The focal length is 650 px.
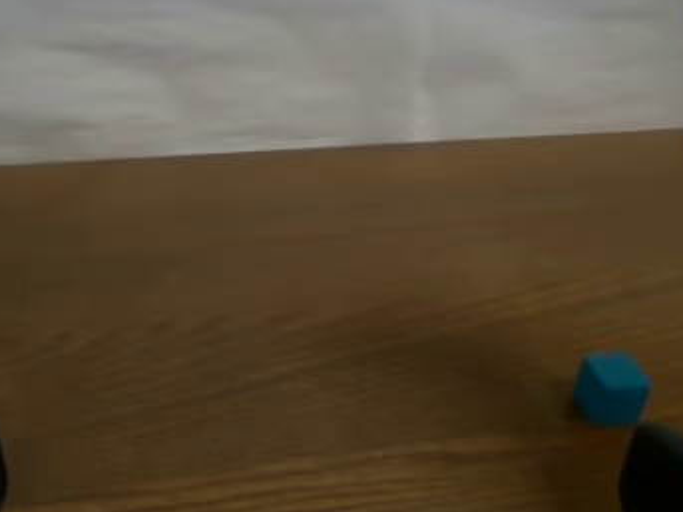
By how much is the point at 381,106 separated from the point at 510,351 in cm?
33.0

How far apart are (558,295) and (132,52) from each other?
412mm

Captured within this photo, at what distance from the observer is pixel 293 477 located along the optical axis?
0.315 m

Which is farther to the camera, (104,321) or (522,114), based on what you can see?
(522,114)

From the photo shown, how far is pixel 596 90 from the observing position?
70.5 cm

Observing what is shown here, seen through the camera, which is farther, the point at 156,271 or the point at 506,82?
the point at 506,82

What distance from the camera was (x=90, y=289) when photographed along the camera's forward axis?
433 millimetres

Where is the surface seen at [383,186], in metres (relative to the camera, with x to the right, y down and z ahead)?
(0.037, -0.064, 0.595)

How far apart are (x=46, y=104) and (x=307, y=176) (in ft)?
0.812

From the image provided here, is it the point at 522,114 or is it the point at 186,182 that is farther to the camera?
the point at 522,114

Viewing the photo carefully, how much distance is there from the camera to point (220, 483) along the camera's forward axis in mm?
310

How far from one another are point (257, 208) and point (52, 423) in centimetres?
25.9

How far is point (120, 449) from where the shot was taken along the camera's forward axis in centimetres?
32.1

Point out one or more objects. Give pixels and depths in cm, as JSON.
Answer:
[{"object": "blue cube", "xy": [612, 387], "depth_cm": 35.0}]

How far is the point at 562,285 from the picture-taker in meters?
0.471

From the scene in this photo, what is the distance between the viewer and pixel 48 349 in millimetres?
379

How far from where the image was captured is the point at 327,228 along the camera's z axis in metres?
0.523

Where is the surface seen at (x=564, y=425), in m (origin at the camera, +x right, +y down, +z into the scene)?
(0.119, 0.090, 0.356)
